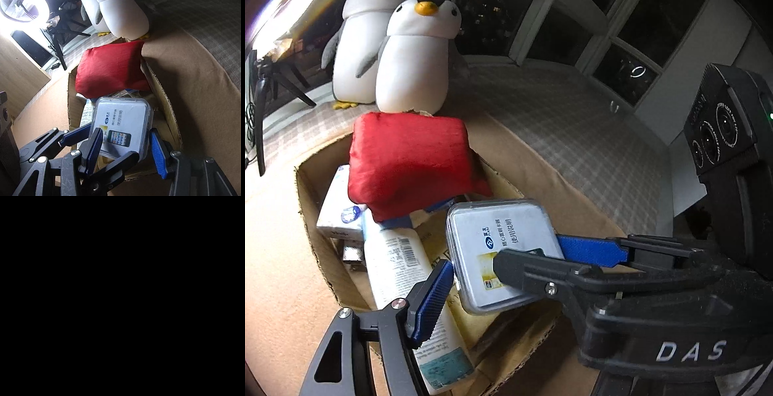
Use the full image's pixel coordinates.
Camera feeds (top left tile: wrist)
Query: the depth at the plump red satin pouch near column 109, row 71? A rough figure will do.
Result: roughly 166 mm
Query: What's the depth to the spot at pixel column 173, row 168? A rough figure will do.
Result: roughly 64 mm
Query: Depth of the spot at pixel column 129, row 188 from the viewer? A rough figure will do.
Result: roughly 164 mm
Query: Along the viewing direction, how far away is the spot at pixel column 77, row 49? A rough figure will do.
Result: roughly 461 mm
